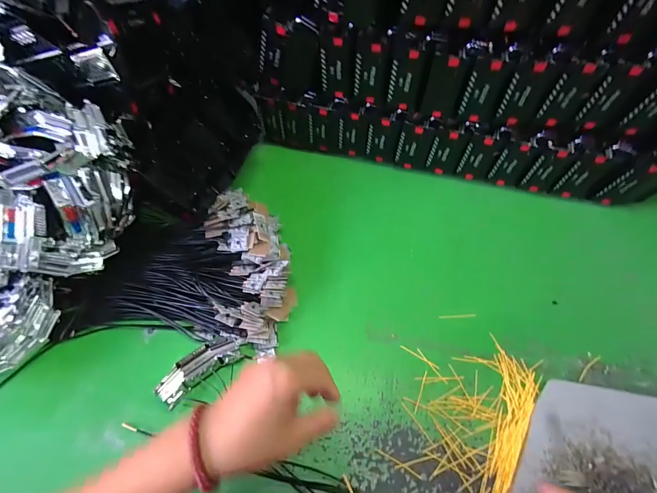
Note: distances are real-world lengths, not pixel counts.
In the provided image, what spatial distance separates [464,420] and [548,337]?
0.591ft

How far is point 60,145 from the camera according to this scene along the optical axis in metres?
0.37

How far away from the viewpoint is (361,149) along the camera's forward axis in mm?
628

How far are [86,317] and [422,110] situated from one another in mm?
585

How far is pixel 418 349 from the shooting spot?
42.5cm

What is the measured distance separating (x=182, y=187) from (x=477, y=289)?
500 mm

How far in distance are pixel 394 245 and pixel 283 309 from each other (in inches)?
8.29

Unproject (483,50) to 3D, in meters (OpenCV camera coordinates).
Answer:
(0.206, -0.261, 0.436)

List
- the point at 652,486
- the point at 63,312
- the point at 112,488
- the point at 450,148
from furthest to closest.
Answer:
the point at 450,148 → the point at 63,312 → the point at 652,486 → the point at 112,488

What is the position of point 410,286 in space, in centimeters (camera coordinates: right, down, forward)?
(12.3, 5.9, 49.0)

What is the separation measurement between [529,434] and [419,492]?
140mm

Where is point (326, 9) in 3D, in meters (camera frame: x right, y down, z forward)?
(-0.003, -0.316, 0.438)

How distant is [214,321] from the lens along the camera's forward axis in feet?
1.41

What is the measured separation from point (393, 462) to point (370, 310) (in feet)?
0.58

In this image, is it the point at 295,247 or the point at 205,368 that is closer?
the point at 205,368

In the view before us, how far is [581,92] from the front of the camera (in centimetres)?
45.9

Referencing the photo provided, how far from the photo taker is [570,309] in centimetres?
47.5

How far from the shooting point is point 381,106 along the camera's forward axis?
1.782 ft

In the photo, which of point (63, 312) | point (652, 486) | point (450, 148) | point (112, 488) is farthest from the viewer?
point (450, 148)

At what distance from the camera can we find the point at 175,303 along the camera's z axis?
0.43 metres

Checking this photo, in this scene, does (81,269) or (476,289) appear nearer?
(81,269)

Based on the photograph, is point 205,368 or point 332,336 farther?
point 332,336

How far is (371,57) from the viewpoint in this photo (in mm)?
481
